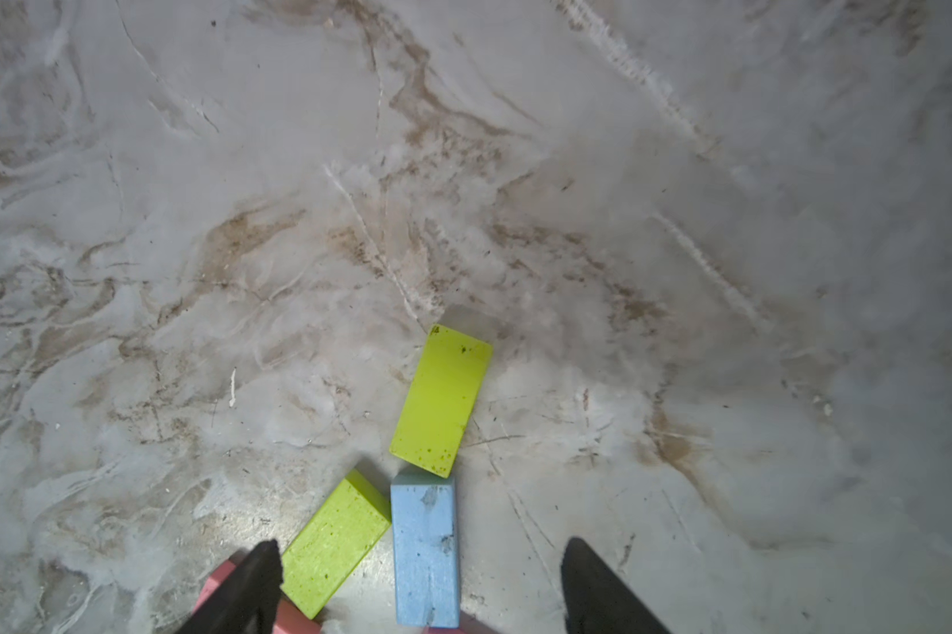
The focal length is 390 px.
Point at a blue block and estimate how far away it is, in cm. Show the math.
Position in the image: (426, 553)
Opposite edges: (393, 549), (457, 546)
Size in the image = √((457 - 393)² + (549 - 546)²) = 64 px
True size ≈ 3.0 cm
Distance = focal length × true size / size in the image = 390 × 3.0 / 64 = 18.3 cm
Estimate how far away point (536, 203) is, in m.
0.182
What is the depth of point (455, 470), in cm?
18.9
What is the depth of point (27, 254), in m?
0.222
